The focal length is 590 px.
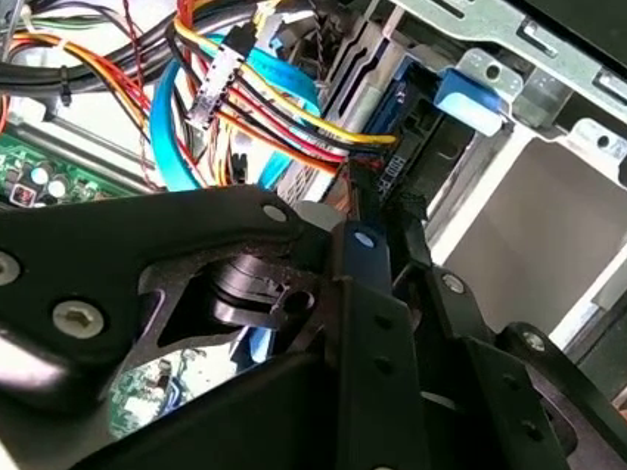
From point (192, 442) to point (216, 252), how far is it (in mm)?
36

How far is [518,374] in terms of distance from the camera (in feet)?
0.313

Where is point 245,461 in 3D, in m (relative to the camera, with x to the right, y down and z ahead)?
(-0.008, 0.027, 0.069)

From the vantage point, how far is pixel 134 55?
24.1cm

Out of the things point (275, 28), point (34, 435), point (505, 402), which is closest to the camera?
point (34, 435)

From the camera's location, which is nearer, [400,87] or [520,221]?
[400,87]

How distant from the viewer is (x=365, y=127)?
0.167 m

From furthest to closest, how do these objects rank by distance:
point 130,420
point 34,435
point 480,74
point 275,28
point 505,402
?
point 130,420
point 275,28
point 480,74
point 505,402
point 34,435

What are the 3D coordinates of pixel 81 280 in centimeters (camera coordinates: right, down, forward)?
(-2.9, 0.6, 7.5)

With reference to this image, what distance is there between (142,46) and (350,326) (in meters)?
0.193

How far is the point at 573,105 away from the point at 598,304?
57mm

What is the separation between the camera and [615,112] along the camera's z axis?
0.459 ft

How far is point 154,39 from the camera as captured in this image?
239 millimetres

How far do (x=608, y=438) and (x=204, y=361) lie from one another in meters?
0.290

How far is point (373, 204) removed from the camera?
14.4 centimetres

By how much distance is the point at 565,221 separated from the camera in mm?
207

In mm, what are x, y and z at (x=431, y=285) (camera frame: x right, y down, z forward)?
(25, 11, 123)

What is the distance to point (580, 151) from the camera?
0.530ft

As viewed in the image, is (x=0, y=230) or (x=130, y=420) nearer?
(x=0, y=230)

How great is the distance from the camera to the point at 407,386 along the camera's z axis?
81 millimetres

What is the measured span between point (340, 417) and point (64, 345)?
1.29 inches

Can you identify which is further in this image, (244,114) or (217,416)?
(244,114)

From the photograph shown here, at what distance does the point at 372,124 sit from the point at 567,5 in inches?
2.32
